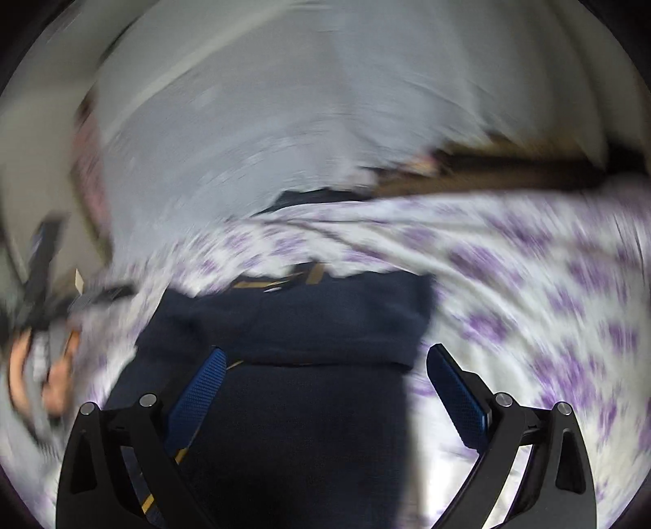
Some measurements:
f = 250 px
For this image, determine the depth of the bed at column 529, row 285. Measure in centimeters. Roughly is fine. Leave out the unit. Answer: 19
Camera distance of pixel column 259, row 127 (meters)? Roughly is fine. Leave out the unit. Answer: 0.60
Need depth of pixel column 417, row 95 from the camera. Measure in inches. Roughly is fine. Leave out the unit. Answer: 17
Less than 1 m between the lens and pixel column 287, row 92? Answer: yes
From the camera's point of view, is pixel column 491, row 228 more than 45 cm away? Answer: no
